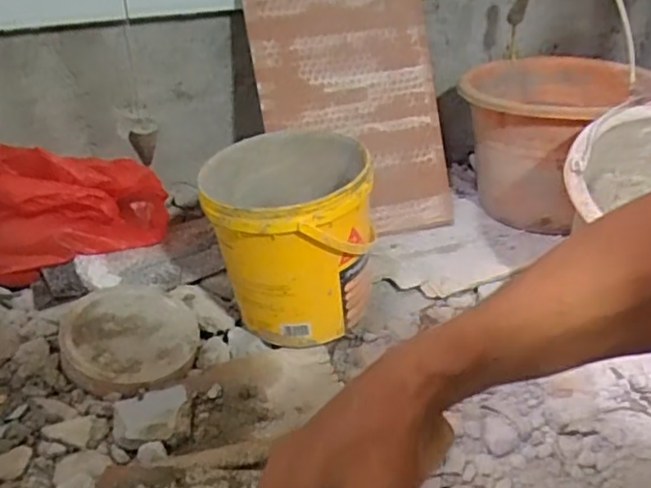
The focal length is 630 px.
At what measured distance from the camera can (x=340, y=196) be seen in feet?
2.06

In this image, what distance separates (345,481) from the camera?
31.3 centimetres

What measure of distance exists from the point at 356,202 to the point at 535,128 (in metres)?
0.33

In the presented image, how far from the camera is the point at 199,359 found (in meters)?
0.73

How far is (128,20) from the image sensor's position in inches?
33.66

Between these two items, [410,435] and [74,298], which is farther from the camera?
[74,298]

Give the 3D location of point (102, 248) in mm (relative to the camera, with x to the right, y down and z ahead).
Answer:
(-310, 6, 862)

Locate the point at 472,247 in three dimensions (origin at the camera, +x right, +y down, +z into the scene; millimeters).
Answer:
(208, 5, 899)

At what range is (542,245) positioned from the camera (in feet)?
3.07

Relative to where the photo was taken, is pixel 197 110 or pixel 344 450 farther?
pixel 197 110

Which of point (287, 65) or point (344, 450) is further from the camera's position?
point (287, 65)

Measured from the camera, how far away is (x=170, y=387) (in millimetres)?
658

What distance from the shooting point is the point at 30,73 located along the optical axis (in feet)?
2.84

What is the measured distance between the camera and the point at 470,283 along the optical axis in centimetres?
83.4

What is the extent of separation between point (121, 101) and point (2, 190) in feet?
0.74

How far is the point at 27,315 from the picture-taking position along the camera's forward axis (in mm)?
785

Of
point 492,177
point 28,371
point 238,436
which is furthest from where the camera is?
point 492,177

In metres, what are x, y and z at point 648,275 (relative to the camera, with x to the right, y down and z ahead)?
(0.166, 0.016, 0.328)

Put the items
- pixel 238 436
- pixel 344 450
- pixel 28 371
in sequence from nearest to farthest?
pixel 344 450 → pixel 238 436 → pixel 28 371

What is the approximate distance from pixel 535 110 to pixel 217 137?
49.6cm

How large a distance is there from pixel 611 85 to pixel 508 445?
0.66 m

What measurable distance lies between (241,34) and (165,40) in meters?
0.11

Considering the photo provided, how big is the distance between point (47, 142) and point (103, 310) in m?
0.34
